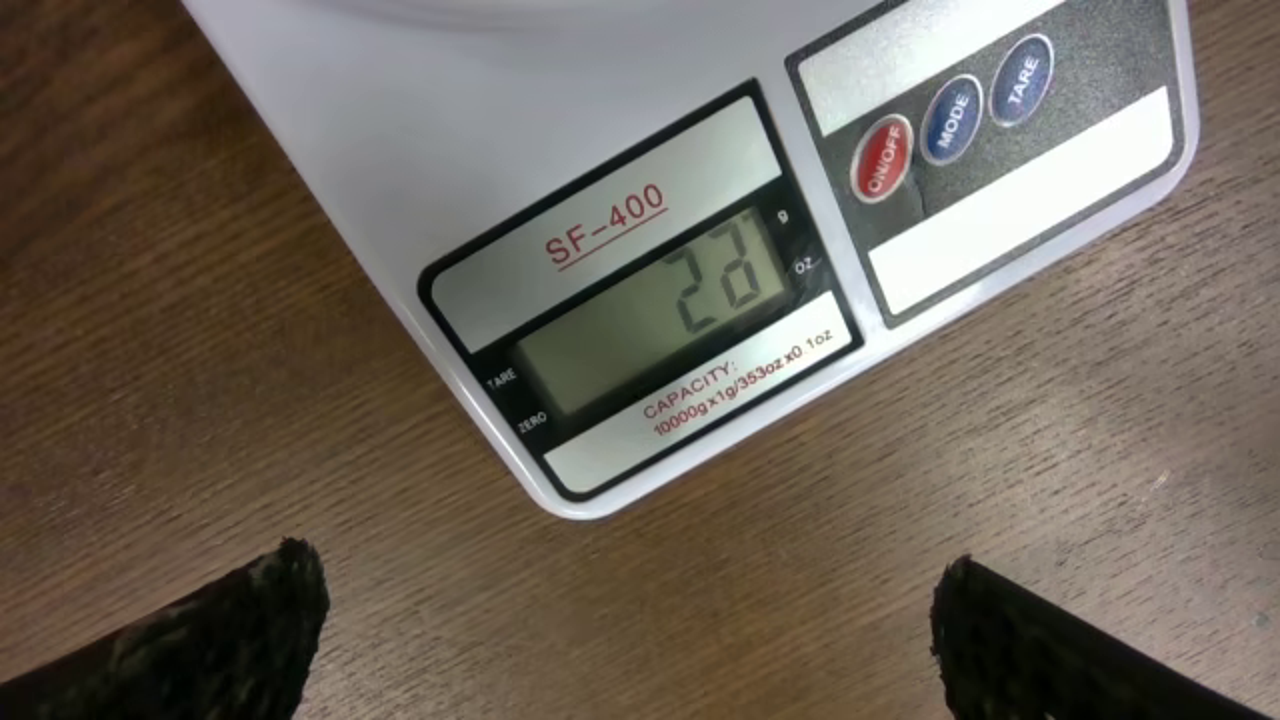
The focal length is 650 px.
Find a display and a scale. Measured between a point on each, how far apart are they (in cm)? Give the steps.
Display: at (717, 279), depth ≈ 12.1 cm
Scale: at (673, 201), depth ≈ 11.4 cm
Offset across the image ≈ 1.5 cm
Depth offset = 12.1 − 11.4 = 0.7 cm
Distance = √(offset across the image² + depth offset²) = √(1.5² + 0.7²) = 1.7 cm
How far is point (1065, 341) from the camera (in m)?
0.15
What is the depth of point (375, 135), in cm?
10.4
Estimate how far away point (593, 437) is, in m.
0.13
